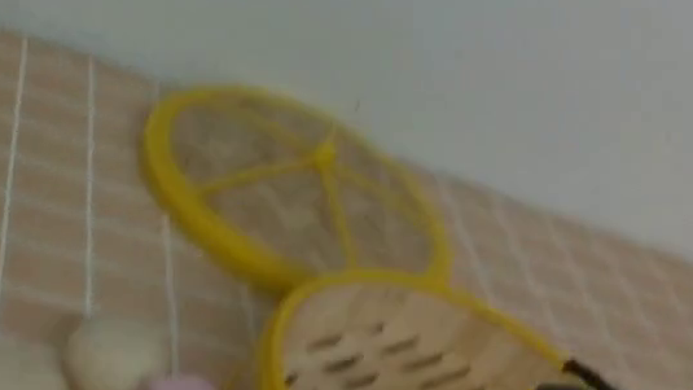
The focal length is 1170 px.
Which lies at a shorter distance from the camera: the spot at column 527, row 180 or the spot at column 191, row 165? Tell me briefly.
The spot at column 191, row 165 is nearer.
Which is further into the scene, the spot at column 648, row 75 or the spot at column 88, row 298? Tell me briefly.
The spot at column 648, row 75 is further.
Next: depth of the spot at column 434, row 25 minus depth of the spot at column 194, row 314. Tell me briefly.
The spot at column 434, row 25 is farther by 20.9 centimeters.
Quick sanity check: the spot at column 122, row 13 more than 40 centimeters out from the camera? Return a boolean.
True
